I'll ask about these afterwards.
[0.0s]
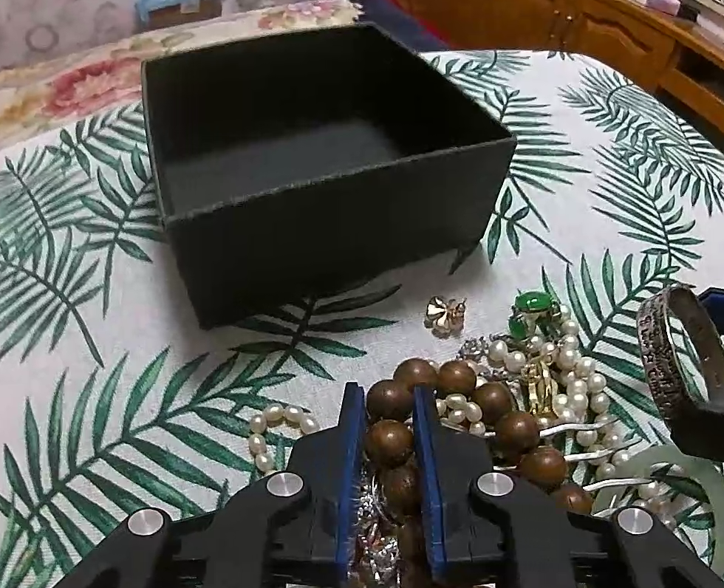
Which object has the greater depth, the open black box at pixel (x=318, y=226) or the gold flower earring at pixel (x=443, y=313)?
the gold flower earring

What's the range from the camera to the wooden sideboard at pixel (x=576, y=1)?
about 42.7 in

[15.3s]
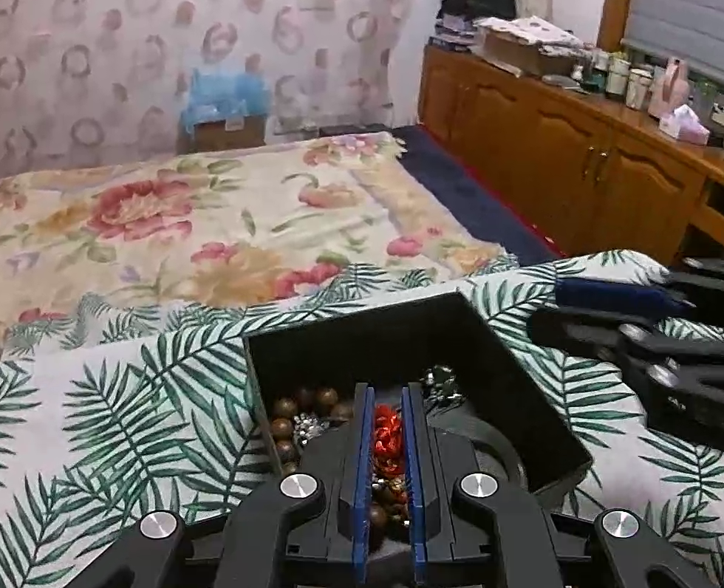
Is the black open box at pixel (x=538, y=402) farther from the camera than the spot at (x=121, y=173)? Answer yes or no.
no

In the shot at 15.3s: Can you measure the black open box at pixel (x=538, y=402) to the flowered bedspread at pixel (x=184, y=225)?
about 35.5 in

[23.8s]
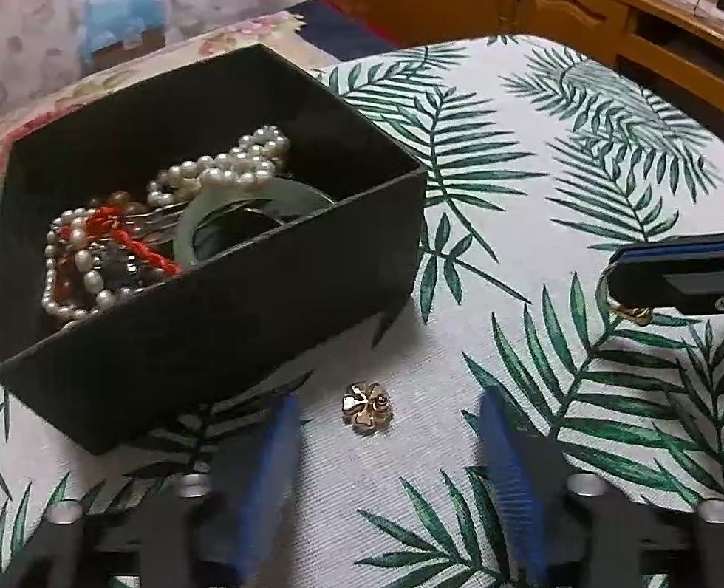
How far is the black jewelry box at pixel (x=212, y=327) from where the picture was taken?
about 4.5 in

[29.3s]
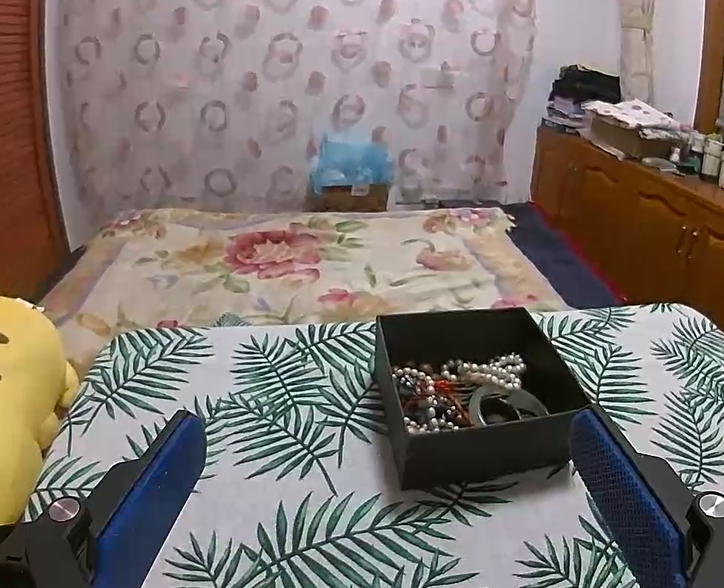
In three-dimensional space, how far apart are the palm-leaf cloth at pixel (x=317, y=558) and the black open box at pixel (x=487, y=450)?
about 4.9 in

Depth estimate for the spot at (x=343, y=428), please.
about 13.0 in

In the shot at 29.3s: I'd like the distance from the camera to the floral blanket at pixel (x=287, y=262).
about 47.2 in

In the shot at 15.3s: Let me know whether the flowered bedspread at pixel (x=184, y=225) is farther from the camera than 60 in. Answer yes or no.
no

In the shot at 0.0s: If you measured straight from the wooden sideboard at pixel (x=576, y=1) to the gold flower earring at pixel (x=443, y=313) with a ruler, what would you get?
about 56.6 in

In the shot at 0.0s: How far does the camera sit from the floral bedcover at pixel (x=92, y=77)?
about 34.7 in

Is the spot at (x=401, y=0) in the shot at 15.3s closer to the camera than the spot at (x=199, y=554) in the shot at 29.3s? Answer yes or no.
no

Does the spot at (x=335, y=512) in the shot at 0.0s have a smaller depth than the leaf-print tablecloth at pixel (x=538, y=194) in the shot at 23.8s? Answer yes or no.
yes

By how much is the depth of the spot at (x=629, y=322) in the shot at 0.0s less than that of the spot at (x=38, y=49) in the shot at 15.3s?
44.0 in

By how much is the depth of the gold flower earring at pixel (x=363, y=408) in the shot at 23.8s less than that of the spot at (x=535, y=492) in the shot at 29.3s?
5.4 in

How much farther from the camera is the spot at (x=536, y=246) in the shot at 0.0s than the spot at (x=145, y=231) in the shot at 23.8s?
1.7 in

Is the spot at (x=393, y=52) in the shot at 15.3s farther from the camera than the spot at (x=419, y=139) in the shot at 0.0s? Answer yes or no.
yes

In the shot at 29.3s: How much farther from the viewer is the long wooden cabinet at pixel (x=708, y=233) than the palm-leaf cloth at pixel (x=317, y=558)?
about 36.8 in

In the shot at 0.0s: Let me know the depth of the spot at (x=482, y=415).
about 5.1 in

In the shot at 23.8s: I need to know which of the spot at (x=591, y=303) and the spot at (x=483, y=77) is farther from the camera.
the spot at (x=483, y=77)

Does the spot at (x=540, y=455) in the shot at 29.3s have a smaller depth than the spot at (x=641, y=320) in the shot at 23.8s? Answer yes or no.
no

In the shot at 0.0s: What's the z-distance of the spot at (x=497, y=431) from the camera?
about 4.9 in

